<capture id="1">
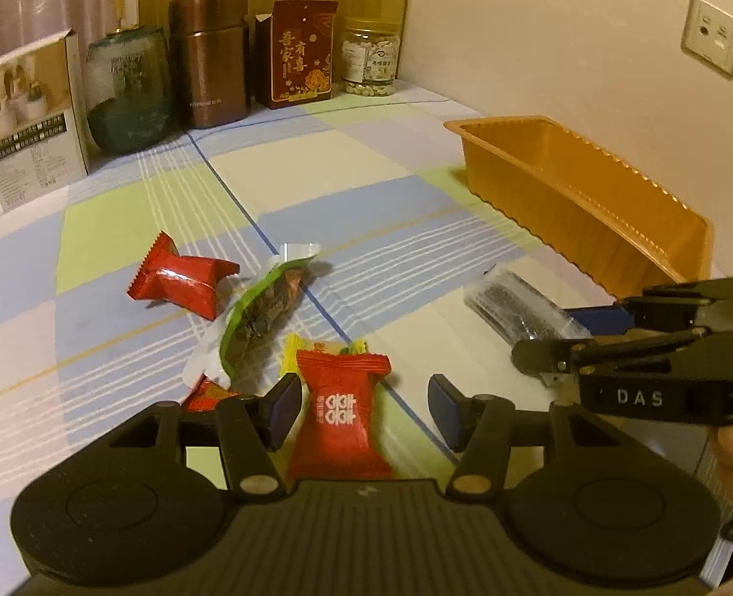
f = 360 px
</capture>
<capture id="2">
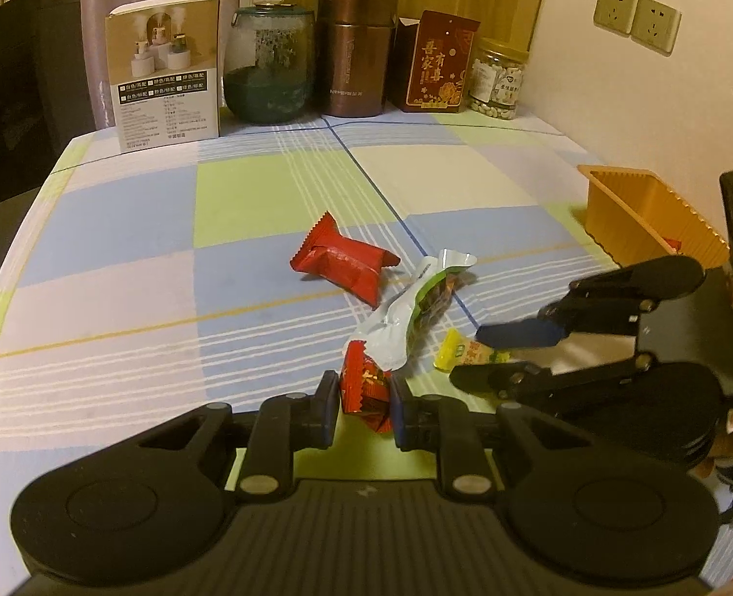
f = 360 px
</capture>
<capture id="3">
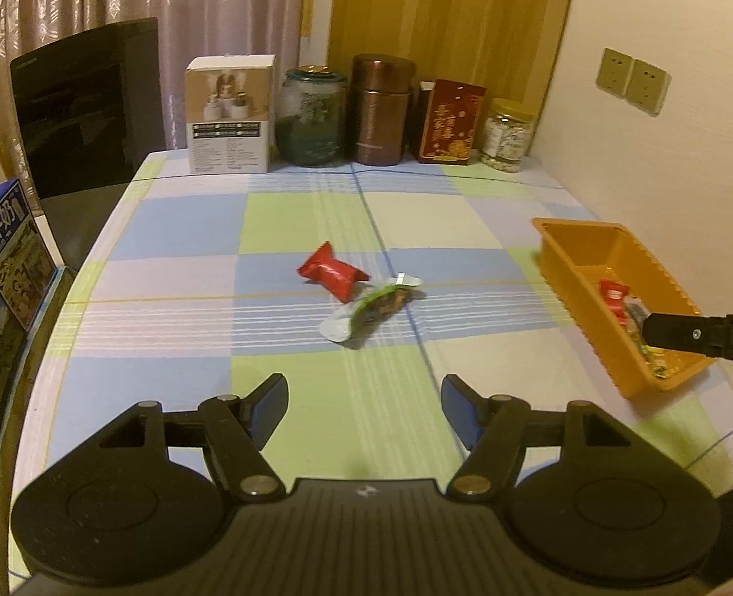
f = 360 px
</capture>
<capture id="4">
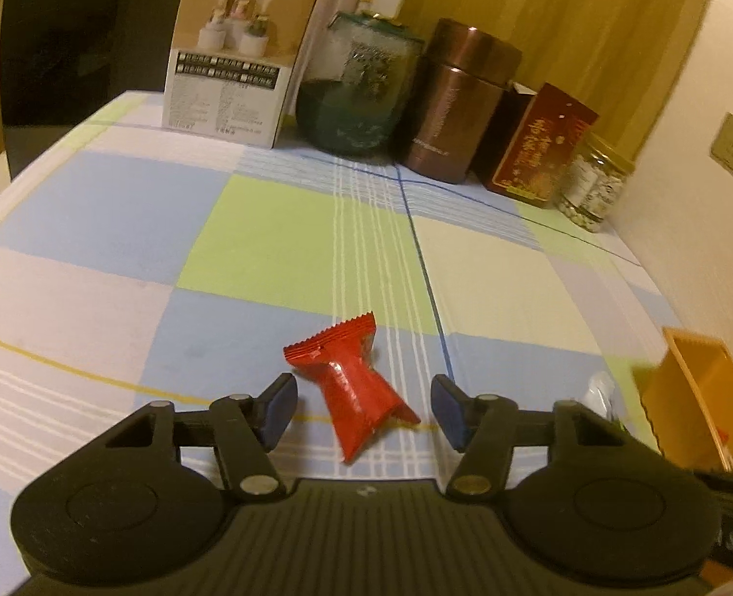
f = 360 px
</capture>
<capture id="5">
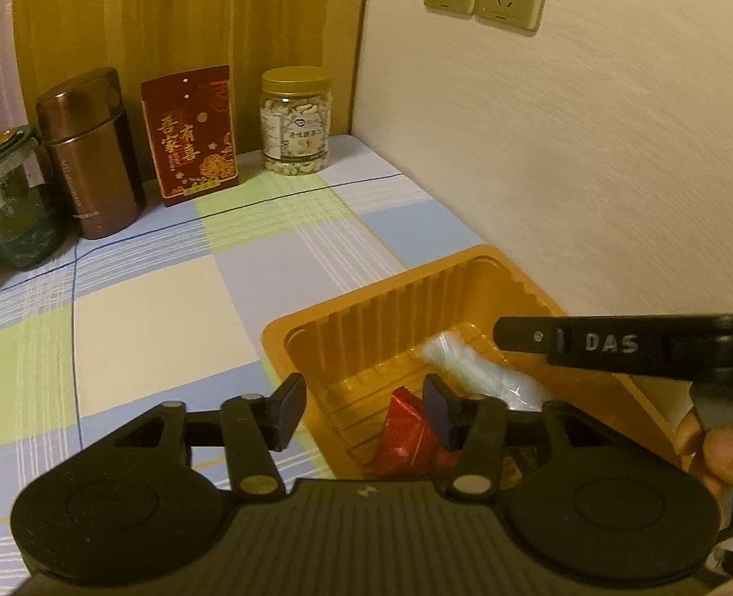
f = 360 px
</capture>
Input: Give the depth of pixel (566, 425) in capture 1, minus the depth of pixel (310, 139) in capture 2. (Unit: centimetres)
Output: -33.3 cm
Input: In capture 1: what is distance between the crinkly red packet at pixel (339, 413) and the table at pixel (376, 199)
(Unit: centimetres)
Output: 21.9 cm
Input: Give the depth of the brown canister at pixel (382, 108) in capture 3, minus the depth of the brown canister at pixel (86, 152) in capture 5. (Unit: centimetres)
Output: 26.4 cm
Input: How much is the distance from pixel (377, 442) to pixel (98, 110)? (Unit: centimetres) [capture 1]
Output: 47.2 cm
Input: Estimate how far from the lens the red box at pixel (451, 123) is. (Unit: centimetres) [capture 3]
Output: 60.0 cm
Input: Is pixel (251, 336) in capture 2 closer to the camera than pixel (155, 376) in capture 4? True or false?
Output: false
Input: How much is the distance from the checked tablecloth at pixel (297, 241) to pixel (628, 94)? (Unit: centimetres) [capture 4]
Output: 60.3 cm
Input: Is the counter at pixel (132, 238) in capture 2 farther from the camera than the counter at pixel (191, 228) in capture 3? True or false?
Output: false
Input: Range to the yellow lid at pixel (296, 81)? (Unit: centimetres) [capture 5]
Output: 39.1 cm
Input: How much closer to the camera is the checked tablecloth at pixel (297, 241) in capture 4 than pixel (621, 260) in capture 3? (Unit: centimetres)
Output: 20.1 cm
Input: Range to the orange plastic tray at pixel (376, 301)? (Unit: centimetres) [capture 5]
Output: 25.8 cm
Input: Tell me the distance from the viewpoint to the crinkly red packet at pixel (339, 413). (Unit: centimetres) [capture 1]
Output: 15.4 cm
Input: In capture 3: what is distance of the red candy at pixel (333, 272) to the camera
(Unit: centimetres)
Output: 36.9 cm
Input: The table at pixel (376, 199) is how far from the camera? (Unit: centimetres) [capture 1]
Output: 32.1 cm
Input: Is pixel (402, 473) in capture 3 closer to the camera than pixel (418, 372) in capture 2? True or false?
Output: false
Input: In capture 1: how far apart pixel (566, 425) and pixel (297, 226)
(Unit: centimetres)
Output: 24.8 cm
